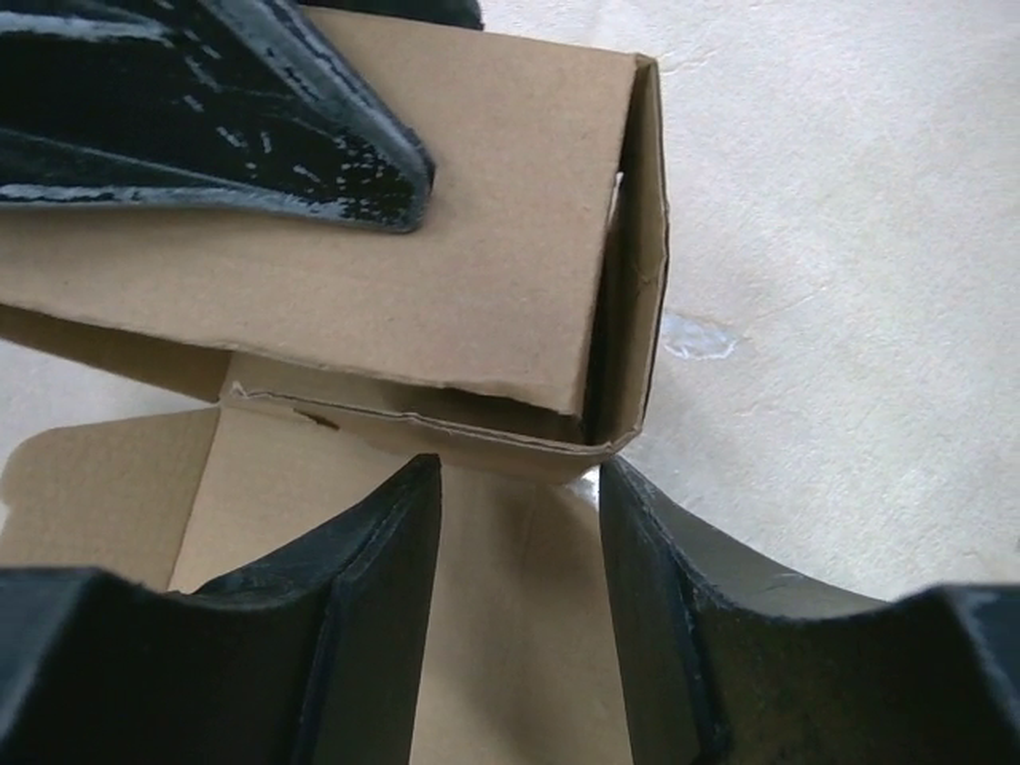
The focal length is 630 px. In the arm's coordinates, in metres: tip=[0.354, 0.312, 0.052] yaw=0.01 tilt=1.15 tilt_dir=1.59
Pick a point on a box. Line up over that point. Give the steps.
Box: pixel (483, 338)
Spot straight below the gripper: (516, 467)
Error right in the image ≈ -0.002 m
Error up in the image ≈ 0.009 m
Image right, in the arm's axes = (cos(yaw), sin(yaw)) = (cos(0.01), sin(0.01)) = (1.000, 0.010)
Image up, in the arm's axes = (-sin(yaw), cos(yaw)) = (-0.010, 1.000)
Move = error right · image right + error up · image up = -0.002 · (1.000, 0.010) + 0.009 · (-0.010, 1.000) = (-0.002, 0.009) m
New position = tip + move = (0.354, 0.312) + (-0.002, 0.009) = (0.352, 0.321) m
Distance to move = √((-0.002)² + 0.009²) = 0.009 m
Lined up to begin with (within 0.02 m)? 0.009 < 0.02, so yes
